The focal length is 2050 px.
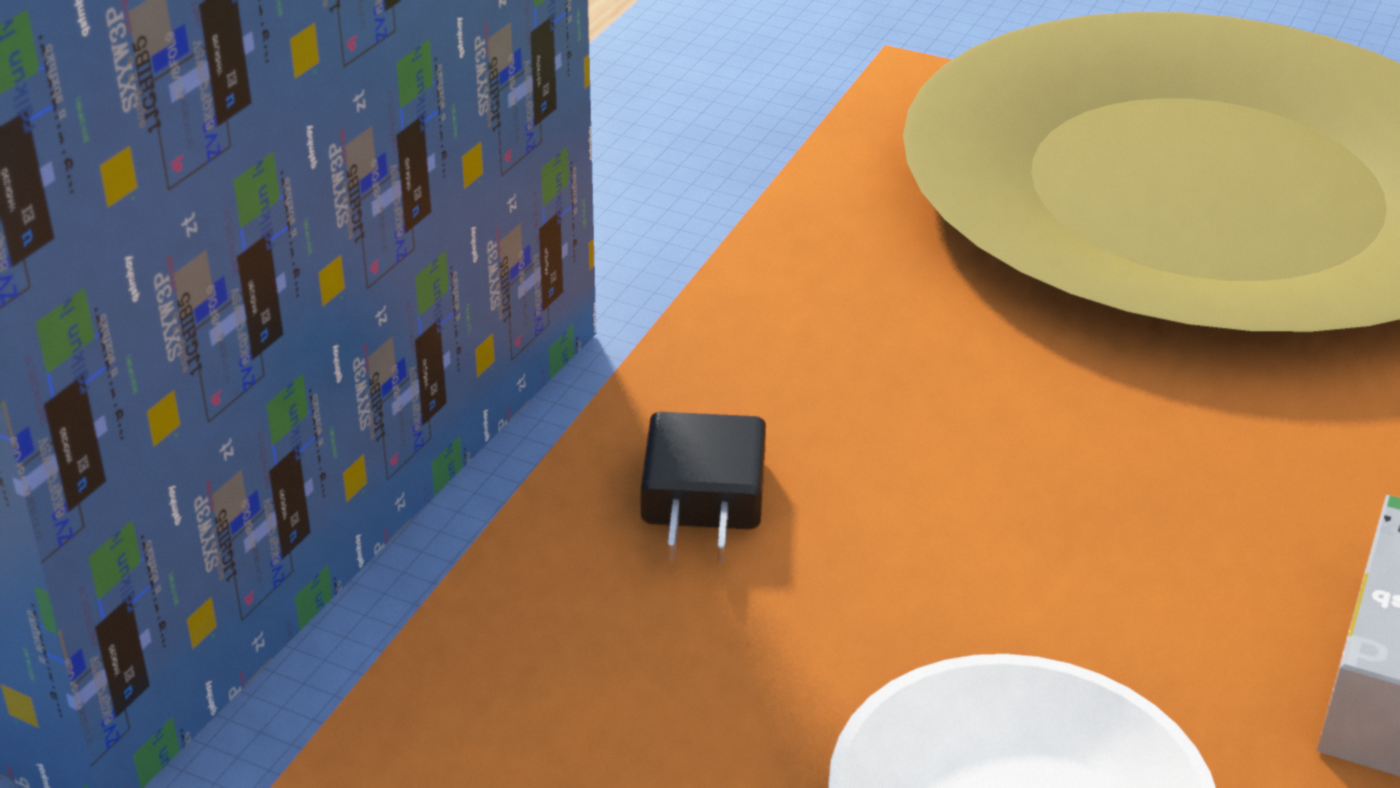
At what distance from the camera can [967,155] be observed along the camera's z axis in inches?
26.59

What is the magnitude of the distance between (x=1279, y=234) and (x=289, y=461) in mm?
335

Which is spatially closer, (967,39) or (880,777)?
(880,777)

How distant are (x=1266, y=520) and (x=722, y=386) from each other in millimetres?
156

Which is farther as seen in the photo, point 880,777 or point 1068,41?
point 1068,41

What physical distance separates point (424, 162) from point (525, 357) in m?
0.09

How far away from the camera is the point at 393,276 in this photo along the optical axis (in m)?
0.50

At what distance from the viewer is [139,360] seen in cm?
42.1

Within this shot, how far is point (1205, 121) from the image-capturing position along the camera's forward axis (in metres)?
0.71

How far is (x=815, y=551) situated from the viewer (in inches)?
21.11

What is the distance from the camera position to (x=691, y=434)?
550 millimetres

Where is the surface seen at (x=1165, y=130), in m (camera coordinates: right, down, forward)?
(0.160, -0.091, 0.705)

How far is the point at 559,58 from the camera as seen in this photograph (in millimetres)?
542

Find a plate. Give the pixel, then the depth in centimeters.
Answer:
(1175, 166), 68.6 centimeters

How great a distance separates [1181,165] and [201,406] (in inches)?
14.59

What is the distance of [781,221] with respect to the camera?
26.13 inches

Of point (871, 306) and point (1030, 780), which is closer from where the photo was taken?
point (1030, 780)

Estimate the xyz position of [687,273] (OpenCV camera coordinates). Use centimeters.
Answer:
(-0.4, -3.8, 64.0)
